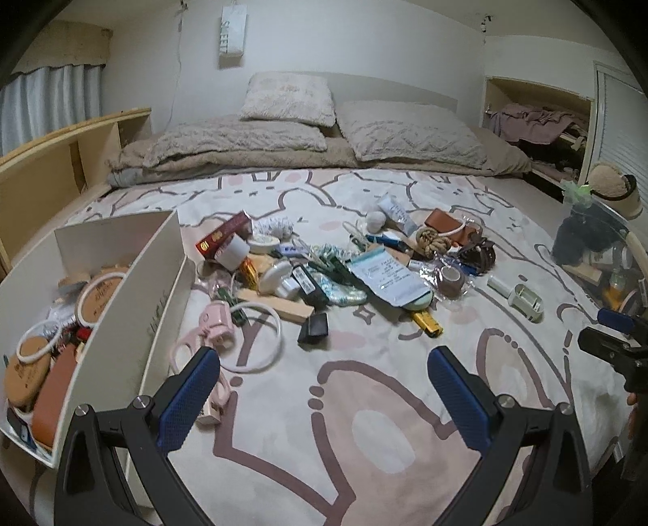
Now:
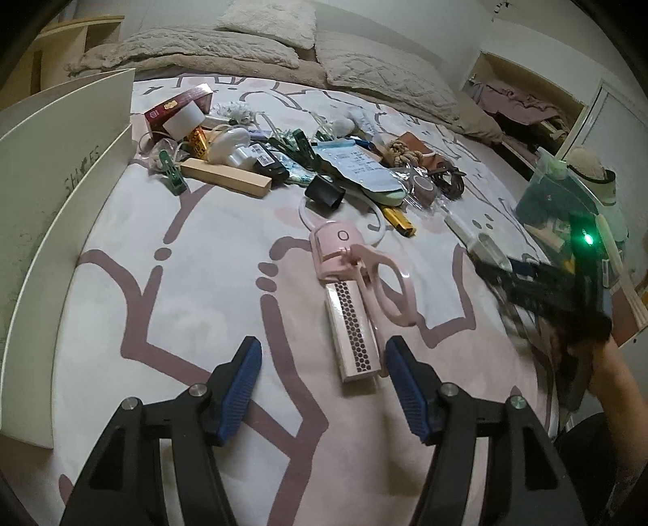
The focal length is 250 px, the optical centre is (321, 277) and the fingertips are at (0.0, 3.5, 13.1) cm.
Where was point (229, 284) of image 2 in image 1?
[287, 404]
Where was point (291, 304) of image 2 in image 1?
[334, 418]
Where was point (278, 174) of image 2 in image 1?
[320, 301]
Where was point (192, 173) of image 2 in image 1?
[248, 304]
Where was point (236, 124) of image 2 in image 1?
[278, 243]
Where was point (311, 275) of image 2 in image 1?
[349, 392]
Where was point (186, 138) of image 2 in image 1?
[237, 268]
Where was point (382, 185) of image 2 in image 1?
[409, 294]
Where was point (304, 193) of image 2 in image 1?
[343, 317]
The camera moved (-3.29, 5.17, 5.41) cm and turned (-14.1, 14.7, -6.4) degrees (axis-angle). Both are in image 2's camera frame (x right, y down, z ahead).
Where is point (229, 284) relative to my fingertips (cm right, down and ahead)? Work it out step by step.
Match in image 1: (287, 404)
Lens distortion: too large to triangulate
Estimated depth ≈ 14.9 cm
Right of the camera ≈ -5.7 cm
Down from the camera ≈ 0.4 cm
Offset = (right, down, depth) - fingertips = (-5.7, 0.4, 14.9) - (0.0, 3.5, 13.1) = (-5.7, -3.1, 1.8) cm
Is that point where the fingertips would close? no
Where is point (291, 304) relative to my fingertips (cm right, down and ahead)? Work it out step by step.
Match in image 1: (334, 418)
Lens distortion: too large to triangulate
Estimated depth ≈ 15.3 cm
Right of the camera = (x - centre x) · depth / focal length = (291 - 321) · 15.3 / 250 = -1.8 cm
Down from the camera = (y - centre y) · depth / focal length = (304 - 277) · 15.3 / 250 = 1.7 cm
Offset = (right, down, depth) - fingertips = (-1.8, 1.7, 15.3) - (0.0, 3.5, 13.1) = (-1.8, -1.8, 2.2) cm
Is that point where the fingertips would close? no
